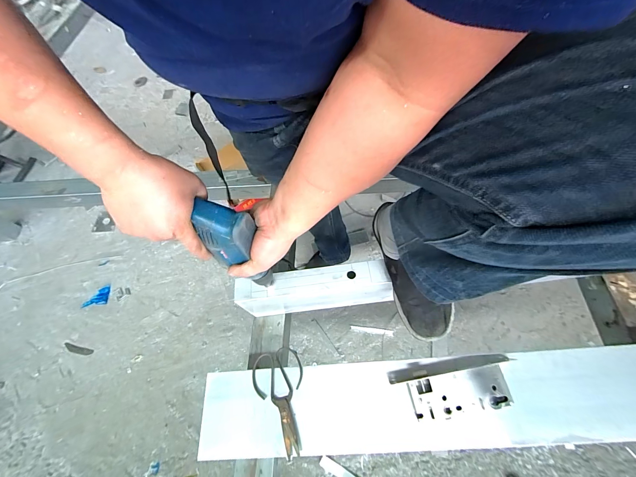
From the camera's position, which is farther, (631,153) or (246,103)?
(246,103)

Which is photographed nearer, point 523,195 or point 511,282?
point 523,195

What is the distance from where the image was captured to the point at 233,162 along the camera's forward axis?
5.421ft

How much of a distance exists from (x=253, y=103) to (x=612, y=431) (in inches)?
31.84

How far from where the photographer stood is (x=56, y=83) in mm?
241

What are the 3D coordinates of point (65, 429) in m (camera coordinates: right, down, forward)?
(-0.905, 0.685, 0.999)

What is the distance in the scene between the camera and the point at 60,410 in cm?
103.1

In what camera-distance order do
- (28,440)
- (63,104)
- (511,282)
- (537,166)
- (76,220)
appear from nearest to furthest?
(537,166) → (63,104) → (511,282) → (28,440) → (76,220)

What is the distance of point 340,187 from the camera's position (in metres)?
0.274

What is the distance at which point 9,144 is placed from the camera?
171.8cm

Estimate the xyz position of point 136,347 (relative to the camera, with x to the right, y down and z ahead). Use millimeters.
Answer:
(-720, 434, 1106)

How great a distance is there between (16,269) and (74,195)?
0.649 metres

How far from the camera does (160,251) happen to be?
1.298 metres

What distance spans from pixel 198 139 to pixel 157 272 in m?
0.825

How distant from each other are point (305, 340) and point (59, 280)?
3.925 feet

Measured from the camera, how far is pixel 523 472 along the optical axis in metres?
0.857

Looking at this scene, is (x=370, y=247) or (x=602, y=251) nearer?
(x=602, y=251)

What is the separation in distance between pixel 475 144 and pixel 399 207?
9.25 inches

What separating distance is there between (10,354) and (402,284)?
1.603 meters

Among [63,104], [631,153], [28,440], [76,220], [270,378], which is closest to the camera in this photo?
[631,153]

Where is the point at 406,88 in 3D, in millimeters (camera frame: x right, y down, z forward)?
(58, -99, 184)

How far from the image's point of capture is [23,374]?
3.627ft

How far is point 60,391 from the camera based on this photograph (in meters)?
1.070
